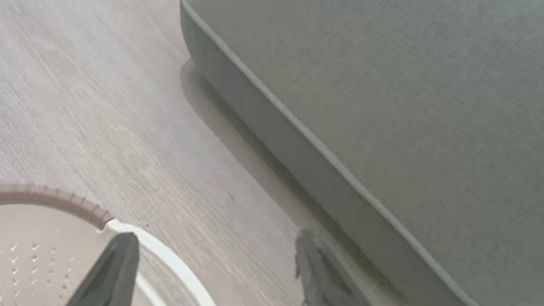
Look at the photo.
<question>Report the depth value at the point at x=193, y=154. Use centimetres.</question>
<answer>53.5 centimetres</answer>
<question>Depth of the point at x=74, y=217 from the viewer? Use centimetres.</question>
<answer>23.2 centimetres</answer>
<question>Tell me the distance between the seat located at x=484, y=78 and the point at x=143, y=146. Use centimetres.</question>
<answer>37.6 centimetres</answer>
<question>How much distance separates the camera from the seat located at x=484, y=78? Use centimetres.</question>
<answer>34.2 centimetres</answer>
